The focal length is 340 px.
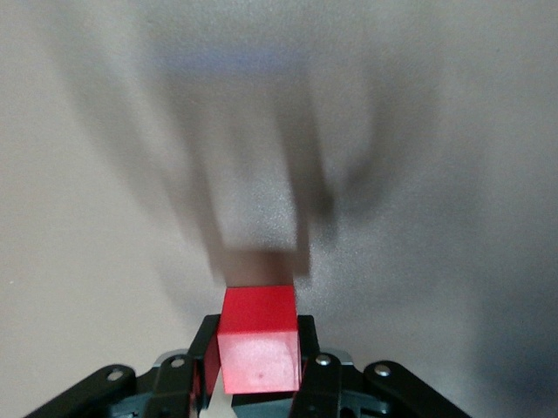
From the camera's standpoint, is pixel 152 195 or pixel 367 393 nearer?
pixel 367 393

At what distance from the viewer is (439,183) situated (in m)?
0.14

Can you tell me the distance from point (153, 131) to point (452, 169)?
0.12 meters

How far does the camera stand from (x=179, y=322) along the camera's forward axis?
190mm

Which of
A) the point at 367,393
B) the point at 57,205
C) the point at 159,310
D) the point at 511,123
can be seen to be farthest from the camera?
the point at 159,310

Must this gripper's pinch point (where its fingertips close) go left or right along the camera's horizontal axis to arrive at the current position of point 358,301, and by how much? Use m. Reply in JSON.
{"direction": "right", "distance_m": 0.052}

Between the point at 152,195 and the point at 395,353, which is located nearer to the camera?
the point at 152,195

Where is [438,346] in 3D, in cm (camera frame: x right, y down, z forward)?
(9.1, 7.9, 19.4)

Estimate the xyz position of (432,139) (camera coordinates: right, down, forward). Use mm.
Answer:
(61, -29, 136)

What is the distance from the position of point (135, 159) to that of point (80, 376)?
0.532 ft

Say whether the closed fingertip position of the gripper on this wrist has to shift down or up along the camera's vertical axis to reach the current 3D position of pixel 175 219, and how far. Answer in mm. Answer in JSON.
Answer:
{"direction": "up", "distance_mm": 56}

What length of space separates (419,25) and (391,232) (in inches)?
3.37

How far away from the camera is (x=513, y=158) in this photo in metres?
0.14

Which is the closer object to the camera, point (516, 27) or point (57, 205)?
point (516, 27)

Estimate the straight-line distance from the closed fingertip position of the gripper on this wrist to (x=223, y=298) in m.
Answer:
0.03

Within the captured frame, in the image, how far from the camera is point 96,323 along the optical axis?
0.629ft

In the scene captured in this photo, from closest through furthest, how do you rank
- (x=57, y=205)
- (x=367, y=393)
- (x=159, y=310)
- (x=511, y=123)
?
(x=367, y=393)
(x=511, y=123)
(x=57, y=205)
(x=159, y=310)

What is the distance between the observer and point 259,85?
0.420 feet

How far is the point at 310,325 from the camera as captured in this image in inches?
5.79

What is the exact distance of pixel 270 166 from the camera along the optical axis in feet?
0.47

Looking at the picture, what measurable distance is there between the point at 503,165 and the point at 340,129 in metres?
0.07

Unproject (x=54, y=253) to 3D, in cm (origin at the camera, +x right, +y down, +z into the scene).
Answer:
(-11.4, 2.2, 16.9)

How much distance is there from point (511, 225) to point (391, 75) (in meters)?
0.09

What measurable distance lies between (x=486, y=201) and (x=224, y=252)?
0.12m

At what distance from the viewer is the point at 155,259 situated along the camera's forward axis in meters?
0.17

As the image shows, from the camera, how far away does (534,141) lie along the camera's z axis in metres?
0.14

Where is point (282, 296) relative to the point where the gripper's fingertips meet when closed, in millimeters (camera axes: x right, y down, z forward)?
(12, -18, 0)
